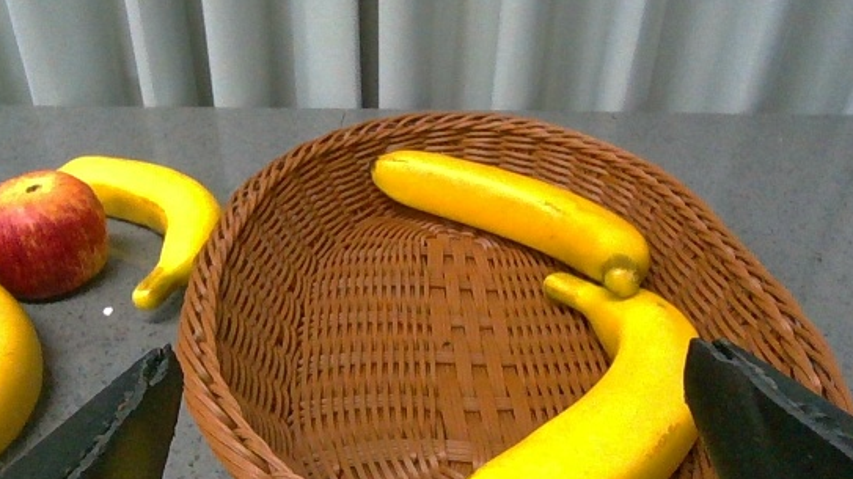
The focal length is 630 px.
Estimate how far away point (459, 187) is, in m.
0.390
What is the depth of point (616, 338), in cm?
28.8
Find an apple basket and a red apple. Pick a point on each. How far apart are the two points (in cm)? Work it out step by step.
Apple basket: at (371, 344), depth ≈ 32.1 cm
Red apple: at (43, 226), depth ≈ 34.7 cm
Gap in the image plane ≈ 19.2 cm
Depth gap = 34.7 - 32.1 = 2.6 cm
Straight-line distance = √(gap in the image plane² + depth gap²) = √(19.2² + 2.6²) = 19.4 cm
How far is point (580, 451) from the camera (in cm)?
21.5
